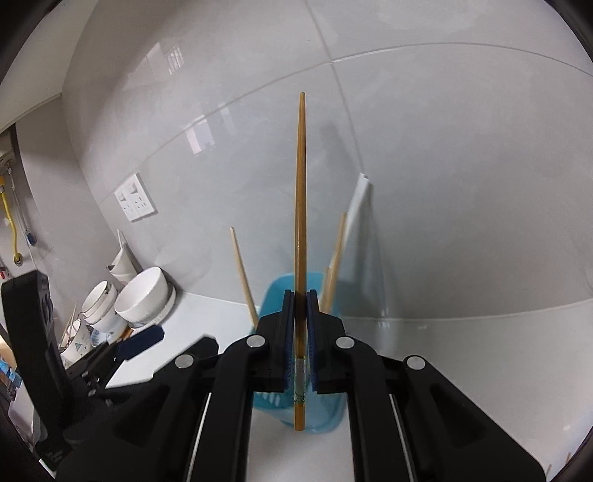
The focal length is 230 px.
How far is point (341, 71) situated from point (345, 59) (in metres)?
0.011

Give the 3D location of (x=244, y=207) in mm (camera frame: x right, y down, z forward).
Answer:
(-75, -44, 291)

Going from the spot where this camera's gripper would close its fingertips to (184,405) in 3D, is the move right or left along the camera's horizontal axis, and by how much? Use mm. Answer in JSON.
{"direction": "left", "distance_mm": 36}

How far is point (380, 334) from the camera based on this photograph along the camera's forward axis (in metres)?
0.300

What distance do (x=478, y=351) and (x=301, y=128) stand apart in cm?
33.5

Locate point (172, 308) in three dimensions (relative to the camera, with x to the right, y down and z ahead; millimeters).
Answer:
(-345, 178, 520)

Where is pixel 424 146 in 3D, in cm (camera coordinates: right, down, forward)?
(10.8, -8.4, 16.8)

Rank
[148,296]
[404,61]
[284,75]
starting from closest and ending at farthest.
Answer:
[404,61]
[284,75]
[148,296]

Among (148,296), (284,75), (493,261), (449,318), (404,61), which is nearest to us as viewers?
(404,61)

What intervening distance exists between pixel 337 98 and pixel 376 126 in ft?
0.142

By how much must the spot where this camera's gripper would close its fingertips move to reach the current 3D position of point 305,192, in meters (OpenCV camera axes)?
(0.001, -0.066, 0.010)

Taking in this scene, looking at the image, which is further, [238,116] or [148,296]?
[148,296]

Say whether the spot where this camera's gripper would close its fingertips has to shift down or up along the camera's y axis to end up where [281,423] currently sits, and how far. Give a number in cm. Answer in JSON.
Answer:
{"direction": "down", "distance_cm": 20.2}

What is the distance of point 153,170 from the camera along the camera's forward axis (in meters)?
0.318

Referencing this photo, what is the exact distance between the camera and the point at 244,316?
42.3 centimetres

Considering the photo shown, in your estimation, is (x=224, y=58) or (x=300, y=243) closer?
(x=300, y=243)

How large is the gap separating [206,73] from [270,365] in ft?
0.912

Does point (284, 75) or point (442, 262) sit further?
point (442, 262)

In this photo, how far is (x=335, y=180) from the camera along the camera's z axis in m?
0.222

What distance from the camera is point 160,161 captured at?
29.9 cm

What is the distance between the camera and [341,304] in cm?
33.5

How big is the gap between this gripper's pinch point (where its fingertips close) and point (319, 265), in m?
0.174

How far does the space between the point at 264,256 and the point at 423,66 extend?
1.008 ft

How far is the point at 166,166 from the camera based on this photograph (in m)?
0.300

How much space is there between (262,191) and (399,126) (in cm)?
16.9

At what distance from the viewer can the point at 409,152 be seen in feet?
0.580

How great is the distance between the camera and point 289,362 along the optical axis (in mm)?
74
